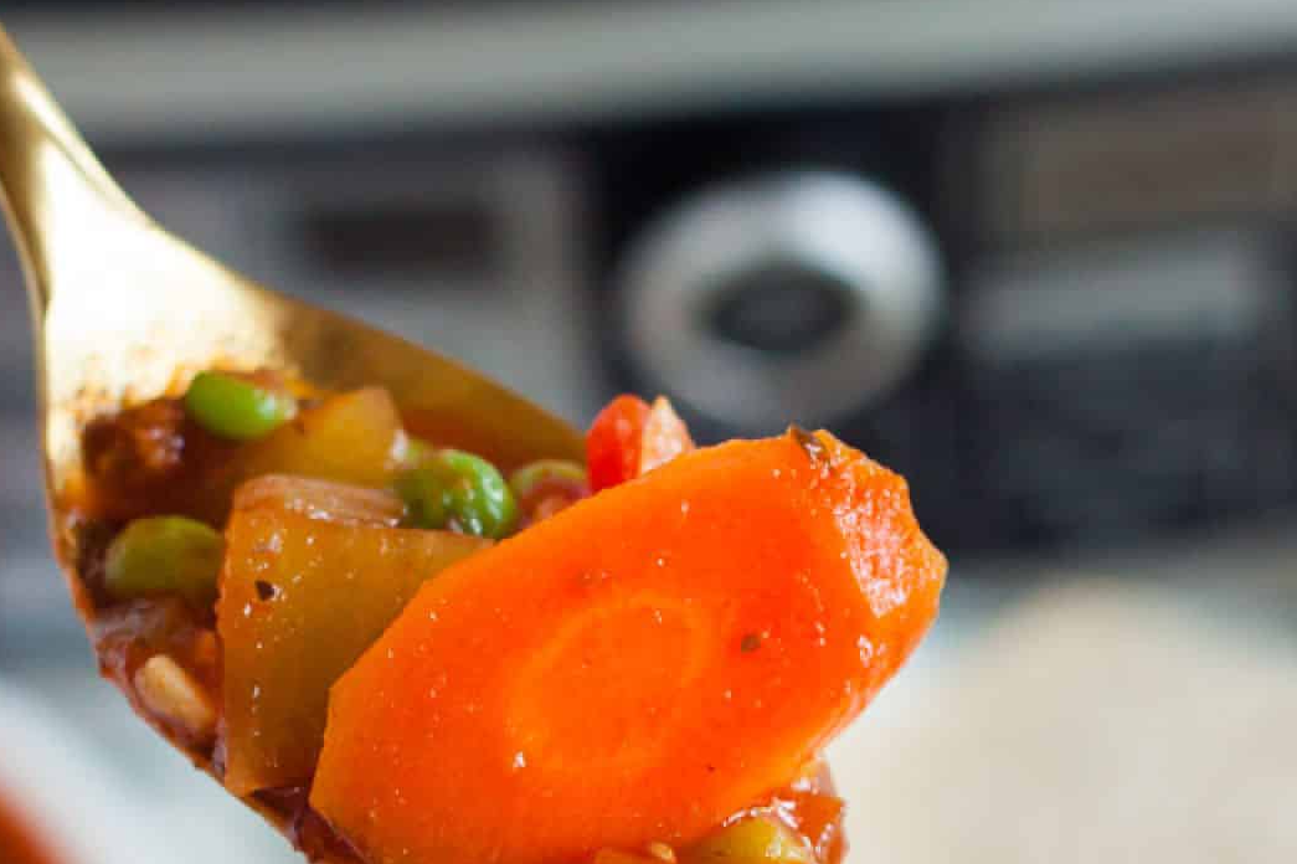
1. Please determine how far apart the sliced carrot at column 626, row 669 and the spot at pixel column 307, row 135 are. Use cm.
15.5
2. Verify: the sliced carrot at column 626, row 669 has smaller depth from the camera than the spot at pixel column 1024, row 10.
Yep.
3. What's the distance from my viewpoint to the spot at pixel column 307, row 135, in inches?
15.5
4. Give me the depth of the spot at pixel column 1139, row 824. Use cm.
46.6
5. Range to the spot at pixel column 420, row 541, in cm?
25.9
